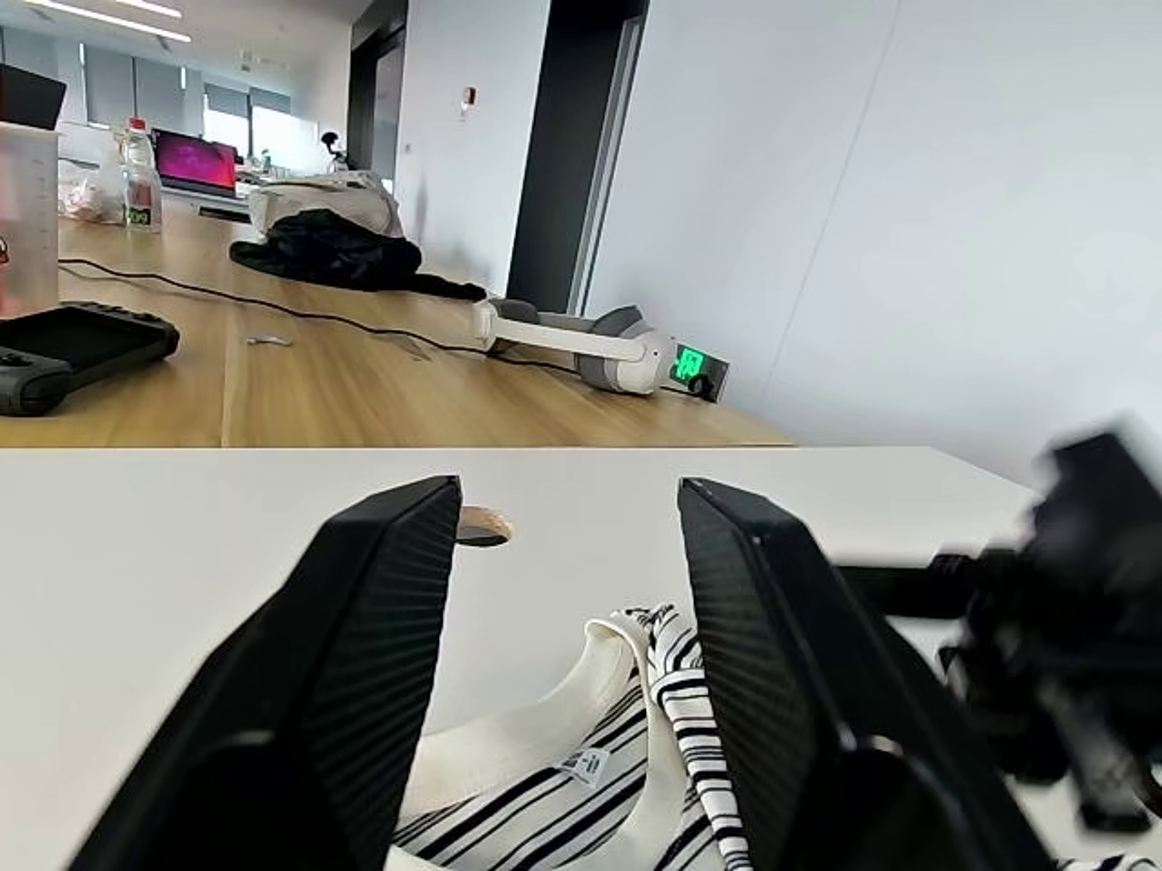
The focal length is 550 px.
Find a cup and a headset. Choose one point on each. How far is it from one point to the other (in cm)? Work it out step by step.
Cup: at (29, 289), depth ≈ 50.3 cm
Headset: at (623, 354), depth ≈ 75.0 cm
Offset in the image plane ≈ 56.8 cm
Depth offset = 75.0 − 50.3 = 24.7 cm
Straight-line distance = √(offset in the image plane² + depth offset²) = √(56.8² + 24.7²) = 61.9 cm
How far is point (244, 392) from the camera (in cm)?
47.5
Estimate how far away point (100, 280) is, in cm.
69.6
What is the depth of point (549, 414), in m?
0.625
